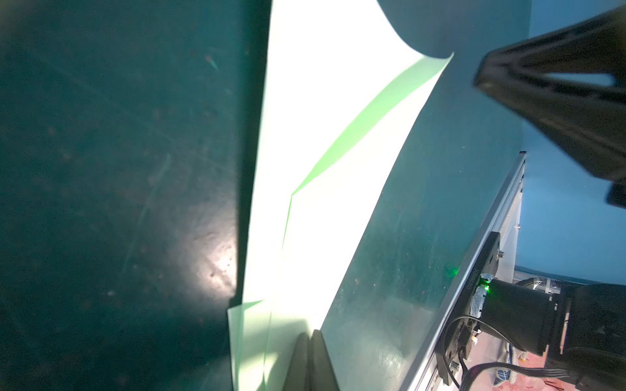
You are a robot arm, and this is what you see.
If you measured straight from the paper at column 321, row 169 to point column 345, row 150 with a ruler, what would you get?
0.5 in.
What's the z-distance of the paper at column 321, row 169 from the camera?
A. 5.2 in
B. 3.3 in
B
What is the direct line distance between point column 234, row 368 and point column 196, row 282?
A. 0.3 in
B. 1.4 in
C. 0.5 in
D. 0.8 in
B
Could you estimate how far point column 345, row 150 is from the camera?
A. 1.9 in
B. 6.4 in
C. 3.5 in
C
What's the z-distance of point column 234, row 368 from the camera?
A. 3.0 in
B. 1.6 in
A
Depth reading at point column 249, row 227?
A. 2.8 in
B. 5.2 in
A
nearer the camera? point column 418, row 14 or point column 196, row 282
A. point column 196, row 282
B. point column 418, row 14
A
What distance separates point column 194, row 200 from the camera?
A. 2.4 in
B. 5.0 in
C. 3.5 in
A
